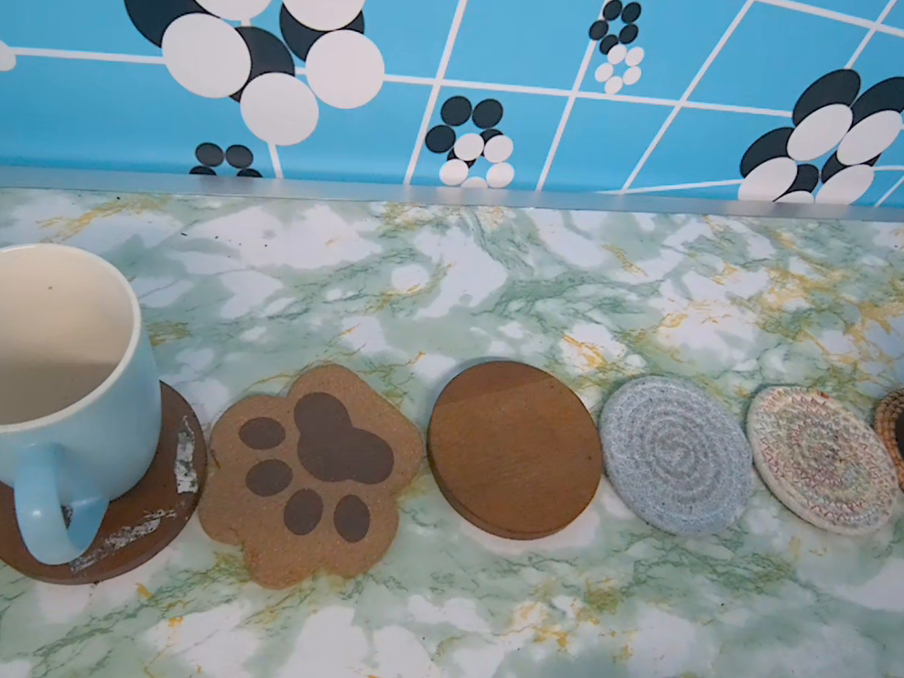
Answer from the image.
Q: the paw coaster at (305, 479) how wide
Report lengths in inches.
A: The paw coaster at (305, 479): about 4.9 inches.
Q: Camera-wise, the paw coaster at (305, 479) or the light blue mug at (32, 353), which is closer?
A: The light blue mug.
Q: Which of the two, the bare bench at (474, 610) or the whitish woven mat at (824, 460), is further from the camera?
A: The whitish woven mat, it's more distant.
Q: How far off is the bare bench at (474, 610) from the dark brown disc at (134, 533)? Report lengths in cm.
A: Best guess: 18.3 centimeters.
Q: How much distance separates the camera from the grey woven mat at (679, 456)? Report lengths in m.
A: The camera is 0.403 meters from the grey woven mat at (679, 456).
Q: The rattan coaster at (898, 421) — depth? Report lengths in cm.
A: Its depth is about 45.8 centimeters.
